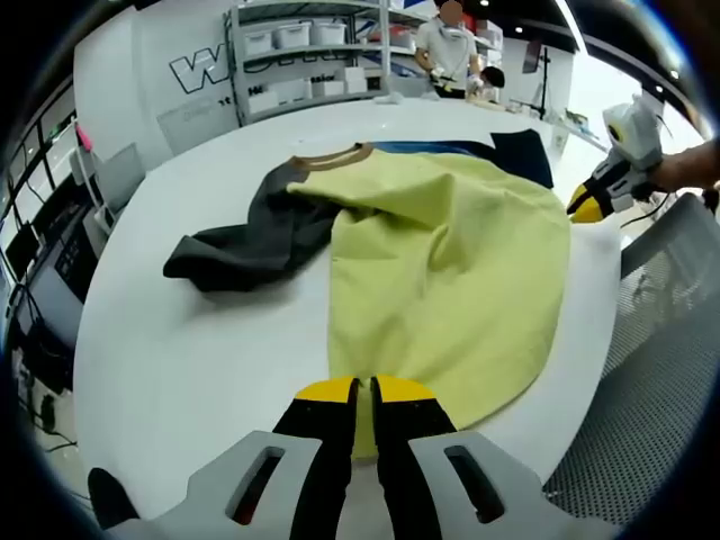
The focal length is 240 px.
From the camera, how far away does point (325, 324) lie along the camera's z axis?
15.2 centimetres

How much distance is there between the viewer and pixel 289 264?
18.2 cm

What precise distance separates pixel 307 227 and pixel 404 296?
10.4 centimetres

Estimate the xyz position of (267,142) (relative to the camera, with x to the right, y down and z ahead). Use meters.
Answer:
(-0.243, -0.318, 0.500)

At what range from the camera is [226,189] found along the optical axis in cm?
31.6

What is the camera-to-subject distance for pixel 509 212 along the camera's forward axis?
7.95 inches

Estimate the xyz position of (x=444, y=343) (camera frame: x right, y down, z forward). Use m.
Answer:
(0.048, 0.044, 0.132)

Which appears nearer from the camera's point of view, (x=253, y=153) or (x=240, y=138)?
(x=253, y=153)

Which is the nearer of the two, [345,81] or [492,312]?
[492,312]

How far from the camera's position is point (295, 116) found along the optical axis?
77.1 cm

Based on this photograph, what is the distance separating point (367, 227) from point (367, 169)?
152 millimetres

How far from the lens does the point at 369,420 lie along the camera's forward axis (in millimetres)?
101

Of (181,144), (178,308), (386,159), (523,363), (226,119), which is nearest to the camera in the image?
(523,363)

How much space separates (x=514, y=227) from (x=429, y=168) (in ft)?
0.534

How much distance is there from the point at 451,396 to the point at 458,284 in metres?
0.082

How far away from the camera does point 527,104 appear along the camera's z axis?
1.267 meters

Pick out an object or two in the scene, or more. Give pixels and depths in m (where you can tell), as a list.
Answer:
- person (449, 44)
- white round table (190, 371): 0.124 m
- grey mesh chair (664, 371)

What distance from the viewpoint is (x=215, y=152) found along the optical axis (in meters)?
0.534
